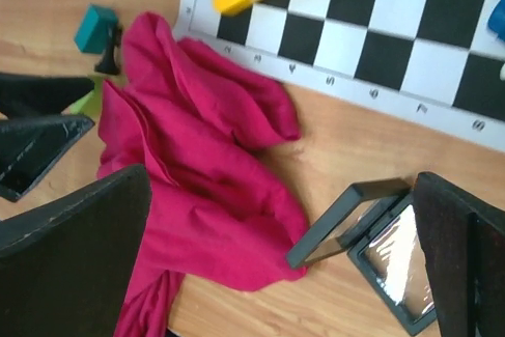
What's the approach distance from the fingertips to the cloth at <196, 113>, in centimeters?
14.9

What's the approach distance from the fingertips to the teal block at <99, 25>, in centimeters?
30.5

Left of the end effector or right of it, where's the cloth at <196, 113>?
left

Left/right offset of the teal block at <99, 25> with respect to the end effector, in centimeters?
left: 21.0

